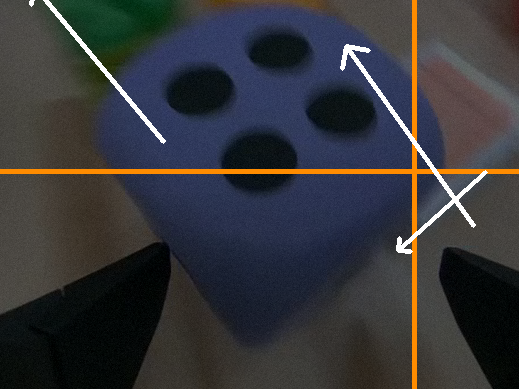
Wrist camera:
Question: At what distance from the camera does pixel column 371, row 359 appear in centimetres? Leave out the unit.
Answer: 13.7

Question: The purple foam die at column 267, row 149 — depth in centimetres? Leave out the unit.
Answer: 8.7

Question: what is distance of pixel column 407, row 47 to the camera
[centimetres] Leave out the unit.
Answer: 21.6

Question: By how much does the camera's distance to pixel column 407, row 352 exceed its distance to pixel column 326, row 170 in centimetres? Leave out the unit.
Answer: 5.4

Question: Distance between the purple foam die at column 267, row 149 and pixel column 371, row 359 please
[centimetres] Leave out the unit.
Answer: 9.7

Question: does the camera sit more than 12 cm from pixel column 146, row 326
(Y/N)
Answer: N.

